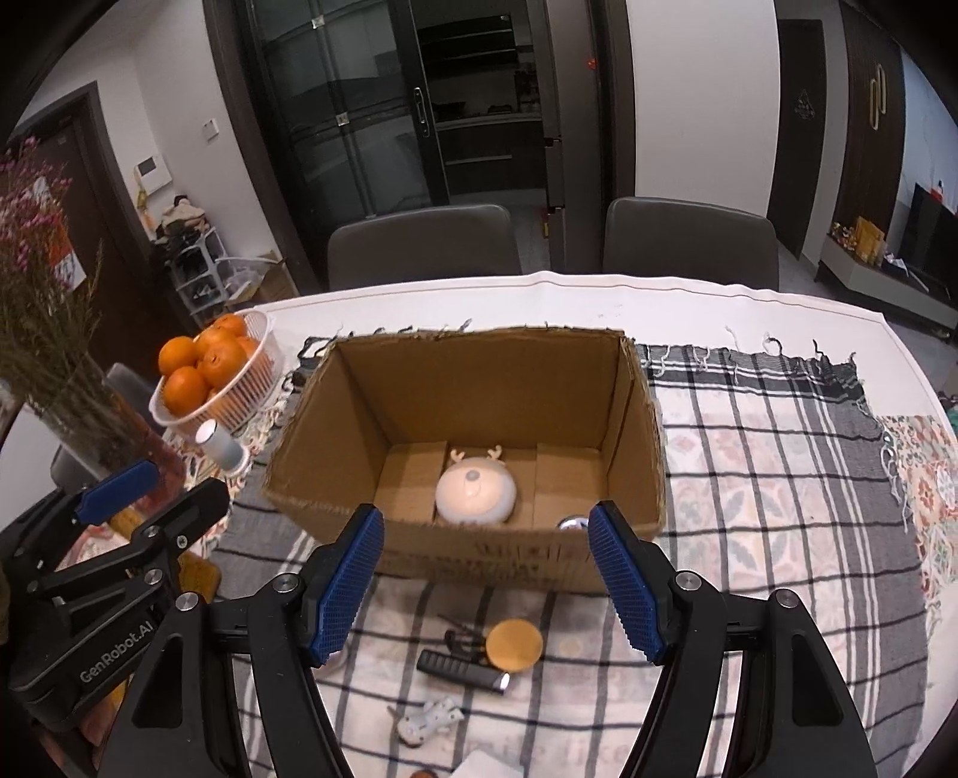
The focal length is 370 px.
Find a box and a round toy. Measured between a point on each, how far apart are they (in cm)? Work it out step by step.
Box: pixel (567, 406), depth: about 30.4 cm
Round toy: pixel (477, 490), depth: about 30.2 cm
Gap in the image plane: about 10.2 cm
Depth gap = 30.4 - 30.2 = 0.2 cm
Total distance = sqrt(gap in the image plane^2 + depth gap^2) = sqrt(10.2^2 + 0.2^2) = 10.2 cm
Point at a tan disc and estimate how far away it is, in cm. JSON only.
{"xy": [514, 644], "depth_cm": 21.9}
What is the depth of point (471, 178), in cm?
276.2
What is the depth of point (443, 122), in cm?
235.8
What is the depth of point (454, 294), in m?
0.574
